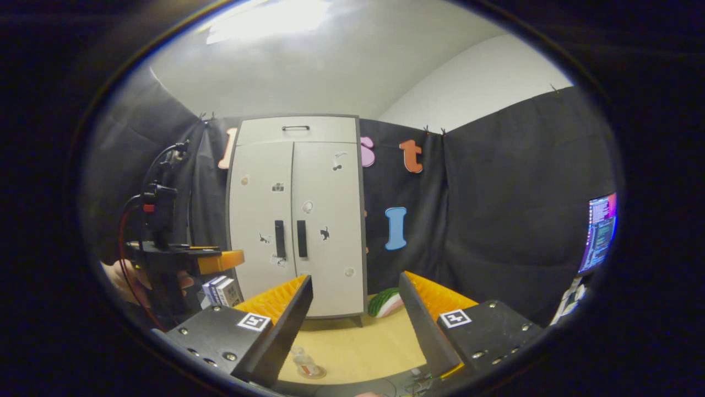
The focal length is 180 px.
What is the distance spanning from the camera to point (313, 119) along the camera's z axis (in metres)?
0.69

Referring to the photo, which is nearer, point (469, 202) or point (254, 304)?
point (254, 304)

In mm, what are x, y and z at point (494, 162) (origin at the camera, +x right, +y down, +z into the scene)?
(974, -312, 912)

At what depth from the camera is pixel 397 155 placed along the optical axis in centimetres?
122.7

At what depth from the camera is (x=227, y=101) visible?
169.1 cm

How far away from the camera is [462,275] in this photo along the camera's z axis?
3.471 feet

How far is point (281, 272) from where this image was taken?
0.59m

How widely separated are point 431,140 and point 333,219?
3.984 feet

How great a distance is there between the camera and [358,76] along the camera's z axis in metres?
1.75

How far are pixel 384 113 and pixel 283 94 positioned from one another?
5.476ft

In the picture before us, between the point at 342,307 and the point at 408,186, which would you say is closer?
the point at 342,307

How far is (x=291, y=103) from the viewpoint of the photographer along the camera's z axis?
2.19 meters

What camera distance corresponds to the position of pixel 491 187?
94.2 cm

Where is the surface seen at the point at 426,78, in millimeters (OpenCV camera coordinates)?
(963, -1855, 1637)

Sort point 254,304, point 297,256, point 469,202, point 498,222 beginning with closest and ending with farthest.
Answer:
point 254,304 < point 297,256 < point 498,222 < point 469,202

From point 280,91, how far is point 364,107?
1.35 metres

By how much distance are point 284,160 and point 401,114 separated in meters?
2.17

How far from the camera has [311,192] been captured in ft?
2.13

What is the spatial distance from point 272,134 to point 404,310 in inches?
49.32

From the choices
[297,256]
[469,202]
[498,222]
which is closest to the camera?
[297,256]

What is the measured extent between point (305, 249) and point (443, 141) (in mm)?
1500

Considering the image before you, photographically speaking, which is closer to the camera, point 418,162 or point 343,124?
point 343,124

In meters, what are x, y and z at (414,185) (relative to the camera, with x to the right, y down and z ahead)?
(0.452, -0.144, 1.255)
